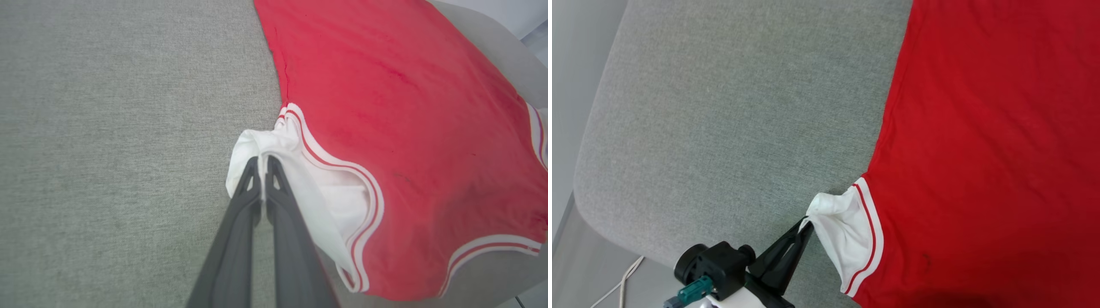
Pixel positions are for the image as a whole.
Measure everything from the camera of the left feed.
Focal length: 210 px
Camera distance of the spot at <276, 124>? About 17.6 cm.
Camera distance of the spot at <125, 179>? About 13.9 cm.
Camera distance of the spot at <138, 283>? About 12.2 cm.
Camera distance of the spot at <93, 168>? About 13.8 cm.
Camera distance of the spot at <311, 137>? About 17.8 cm.
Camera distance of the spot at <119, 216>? About 13.2 cm.
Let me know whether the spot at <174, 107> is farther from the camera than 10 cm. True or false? True.
